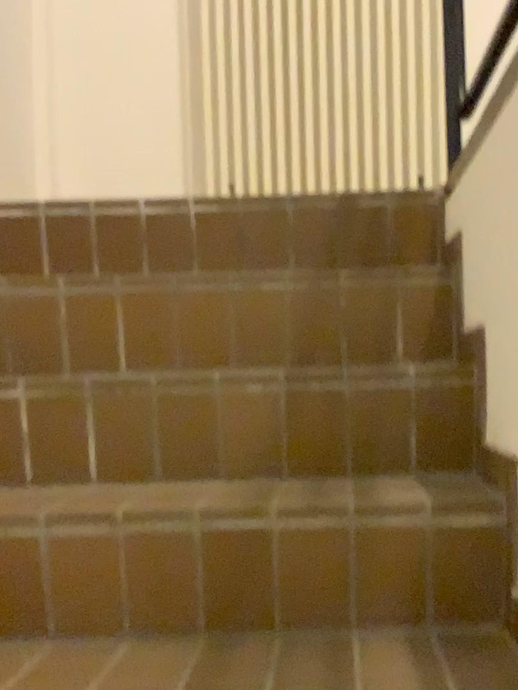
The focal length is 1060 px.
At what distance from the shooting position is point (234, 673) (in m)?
1.29

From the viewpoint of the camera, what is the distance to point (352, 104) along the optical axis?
3.35 metres

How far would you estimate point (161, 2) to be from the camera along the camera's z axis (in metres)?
3.58

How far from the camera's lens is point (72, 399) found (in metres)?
1.89

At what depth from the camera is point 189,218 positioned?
2.37m

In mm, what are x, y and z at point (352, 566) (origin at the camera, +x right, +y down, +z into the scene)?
(126, 301, 1415)

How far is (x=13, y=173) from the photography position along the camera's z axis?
3125 mm

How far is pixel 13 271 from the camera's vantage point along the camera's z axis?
7.50 ft

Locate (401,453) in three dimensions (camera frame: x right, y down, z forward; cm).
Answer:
(23, 18, 169)

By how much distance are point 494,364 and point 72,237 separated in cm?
114

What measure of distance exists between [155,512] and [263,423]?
38 cm

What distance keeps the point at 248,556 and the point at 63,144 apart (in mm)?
2369

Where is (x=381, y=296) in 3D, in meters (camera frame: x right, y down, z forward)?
(0.23, -0.09, 2.00)

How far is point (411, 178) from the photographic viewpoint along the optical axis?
3.35 meters

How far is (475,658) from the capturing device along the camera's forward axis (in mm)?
1333
